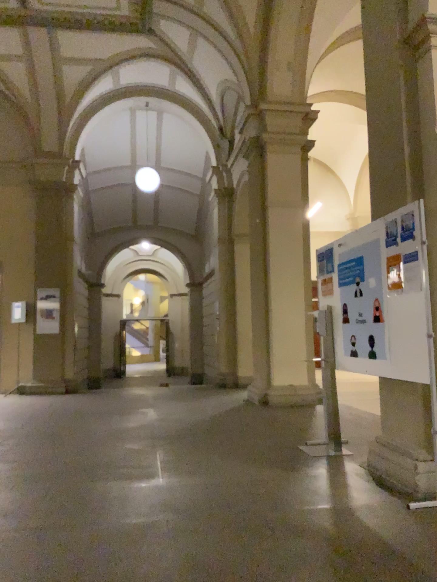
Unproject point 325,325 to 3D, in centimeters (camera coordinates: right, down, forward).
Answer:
(108, 41, 487)

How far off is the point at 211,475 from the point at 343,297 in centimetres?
189

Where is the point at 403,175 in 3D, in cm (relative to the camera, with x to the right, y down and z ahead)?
(134, -79, 351)

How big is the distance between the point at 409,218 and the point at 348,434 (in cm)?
249

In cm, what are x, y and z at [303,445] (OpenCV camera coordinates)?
(81, 153, 461)

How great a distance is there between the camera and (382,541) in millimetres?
2523

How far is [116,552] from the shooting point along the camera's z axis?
8.03 ft

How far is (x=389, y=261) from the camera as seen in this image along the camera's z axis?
3561 mm

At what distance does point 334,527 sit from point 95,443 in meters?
2.79

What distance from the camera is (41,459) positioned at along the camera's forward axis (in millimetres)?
4250

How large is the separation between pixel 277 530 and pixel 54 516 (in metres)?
1.34

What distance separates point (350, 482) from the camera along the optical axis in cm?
348

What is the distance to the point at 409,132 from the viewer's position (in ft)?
11.5

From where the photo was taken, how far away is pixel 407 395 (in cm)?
352

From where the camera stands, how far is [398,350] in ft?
11.6

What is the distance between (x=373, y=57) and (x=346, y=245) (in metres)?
1.55

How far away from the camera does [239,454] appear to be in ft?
14.1
